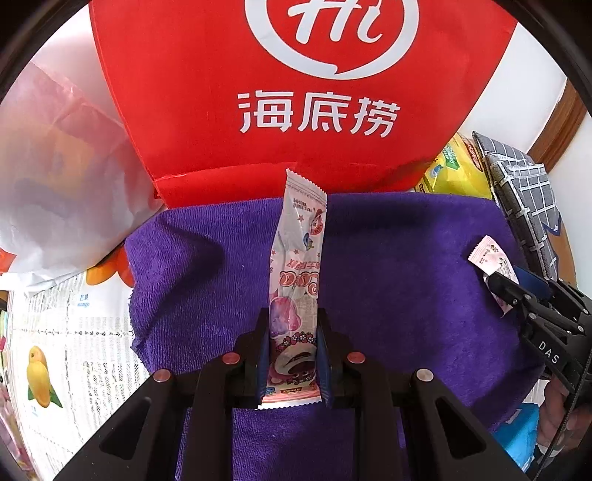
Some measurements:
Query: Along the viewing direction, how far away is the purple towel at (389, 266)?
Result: Maybe 6.4 inches.
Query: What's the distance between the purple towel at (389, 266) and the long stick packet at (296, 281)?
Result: Close to 3.8 inches.
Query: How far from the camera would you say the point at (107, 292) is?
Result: 5.4 inches or so.
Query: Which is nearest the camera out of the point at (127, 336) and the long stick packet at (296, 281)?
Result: The long stick packet at (296, 281) is in front.
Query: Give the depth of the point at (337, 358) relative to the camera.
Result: Depth: 3.0 inches.
